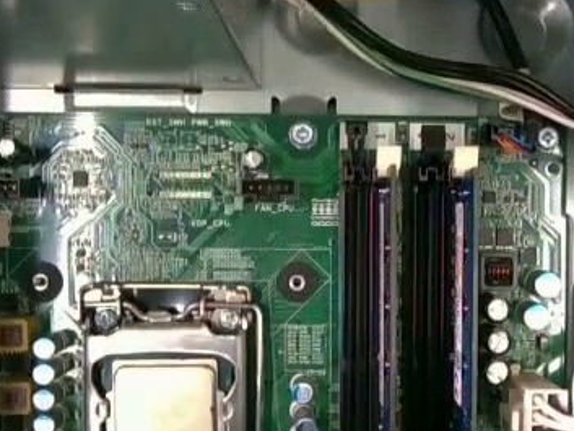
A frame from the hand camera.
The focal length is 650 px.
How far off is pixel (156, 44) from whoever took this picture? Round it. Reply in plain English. Relative to the camera, pixel (156, 44) sits at a depth of 16 cm.
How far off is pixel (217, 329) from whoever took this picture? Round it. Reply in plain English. Relative to the camera, pixel (217, 329) sits at a depth of 19 cm.
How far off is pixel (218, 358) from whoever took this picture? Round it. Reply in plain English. Relative to the camera, pixel (218, 358) sits at a depth of 19 cm.
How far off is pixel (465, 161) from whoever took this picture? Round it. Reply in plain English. Relative to the camera, pixel (465, 161) sits at a depth of 17 cm.
